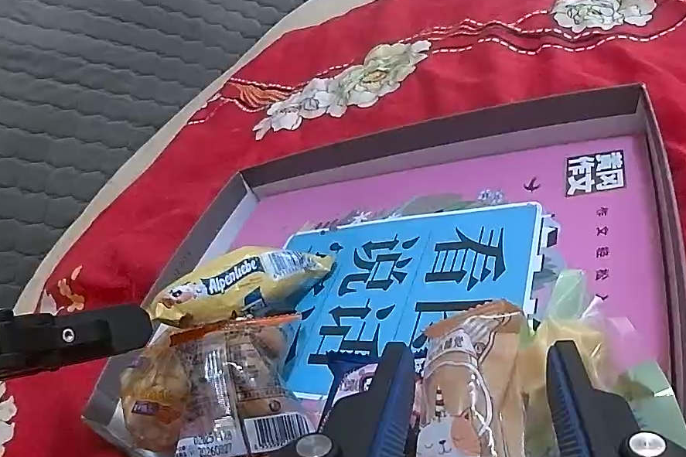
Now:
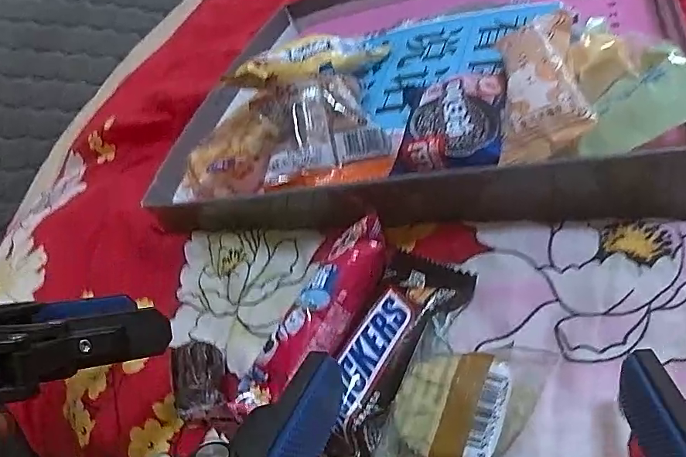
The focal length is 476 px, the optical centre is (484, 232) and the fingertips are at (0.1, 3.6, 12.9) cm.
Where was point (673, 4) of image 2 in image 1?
[675, 221]
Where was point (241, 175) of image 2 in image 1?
[168, 419]
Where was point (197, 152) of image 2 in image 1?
[128, 377]
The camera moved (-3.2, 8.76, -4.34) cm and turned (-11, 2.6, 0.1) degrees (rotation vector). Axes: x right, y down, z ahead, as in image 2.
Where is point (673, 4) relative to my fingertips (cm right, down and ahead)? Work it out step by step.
Match in image 1: (675, 221)
Lens distortion: too large to triangulate
Estimated depth: about 20.0 cm
Right of the camera: about 9.2 cm
Down from the camera: about -11.2 cm
From the fingertips = (right, down, depth) - fingertips = (9.2, -11.2, 20.0) - (0.1, 3.6, 12.9) = (9.1, -14.8, 7.1) cm
Would closing now pinch that exact spot? no
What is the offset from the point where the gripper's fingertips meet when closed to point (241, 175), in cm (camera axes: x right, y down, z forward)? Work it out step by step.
Match in image 1: (168, 419)
Lens distortion: too large to triangulate
Estimated depth: about 23.4 cm
Right of the camera: about -13.2 cm
Down from the camera: about -3.1 cm
From the fingertips = (right, down, depth) - fingertips = (-13.2, -3.1, 23.4) - (0.1, 3.6, 12.9) = (-13.3, -6.7, 10.5) cm
Would closing now pinch that exact spot? no
